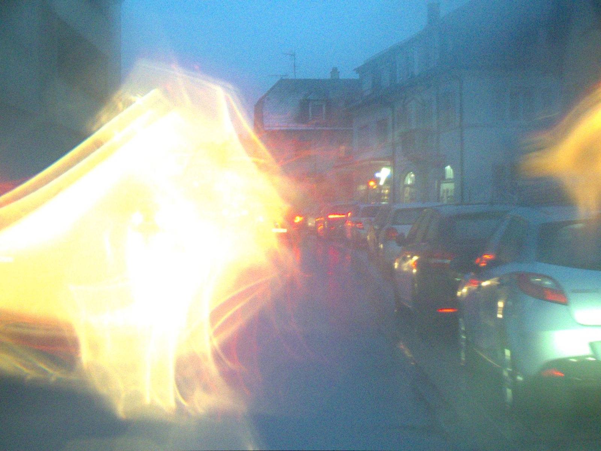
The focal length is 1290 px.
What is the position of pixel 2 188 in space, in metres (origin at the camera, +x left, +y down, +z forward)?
(8.37, -1.04, 36.09)

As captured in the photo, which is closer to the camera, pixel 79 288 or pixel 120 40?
pixel 79 288

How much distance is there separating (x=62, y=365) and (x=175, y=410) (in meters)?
2.81

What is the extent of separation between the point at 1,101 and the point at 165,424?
2053 centimetres

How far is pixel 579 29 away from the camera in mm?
42297

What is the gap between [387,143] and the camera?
73.6m

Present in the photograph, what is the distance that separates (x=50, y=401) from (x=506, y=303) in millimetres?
3563

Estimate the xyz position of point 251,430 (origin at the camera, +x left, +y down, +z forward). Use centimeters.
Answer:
(33, 137, 868)

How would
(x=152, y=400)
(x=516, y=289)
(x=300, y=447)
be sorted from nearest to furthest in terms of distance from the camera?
(x=300, y=447)
(x=516, y=289)
(x=152, y=400)

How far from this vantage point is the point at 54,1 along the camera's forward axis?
1416 inches

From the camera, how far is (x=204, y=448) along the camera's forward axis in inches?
323

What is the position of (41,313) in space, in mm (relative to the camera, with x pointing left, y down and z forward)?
(5461, 1838, 27107)

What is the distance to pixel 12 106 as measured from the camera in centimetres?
3022

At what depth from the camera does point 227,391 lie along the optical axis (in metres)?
10.3

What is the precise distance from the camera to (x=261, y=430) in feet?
28.6

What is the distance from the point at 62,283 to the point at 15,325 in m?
1.31

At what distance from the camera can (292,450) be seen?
7978 mm

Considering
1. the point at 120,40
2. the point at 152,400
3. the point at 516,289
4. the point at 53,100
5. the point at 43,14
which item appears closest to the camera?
the point at 516,289

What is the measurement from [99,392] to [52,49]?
26.9m

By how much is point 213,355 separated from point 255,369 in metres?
0.95

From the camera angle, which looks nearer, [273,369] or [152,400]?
[152,400]

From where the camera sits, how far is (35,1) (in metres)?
33.3

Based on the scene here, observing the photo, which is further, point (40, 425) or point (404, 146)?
point (404, 146)
